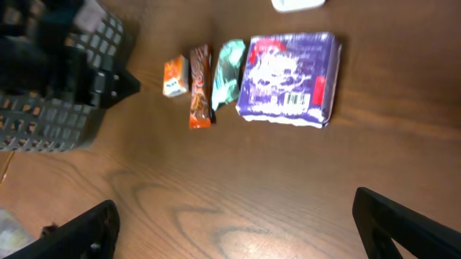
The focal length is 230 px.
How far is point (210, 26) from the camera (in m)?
0.492
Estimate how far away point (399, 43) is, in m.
0.319
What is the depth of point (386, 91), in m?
0.313
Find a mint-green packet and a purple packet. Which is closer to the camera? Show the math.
Mint-green packet: pixel (226, 91), depth ≈ 38.2 cm
Purple packet: pixel (289, 83), depth ≈ 31.4 cm
Comparison: 31.4 < 38.2
Closer: purple packet
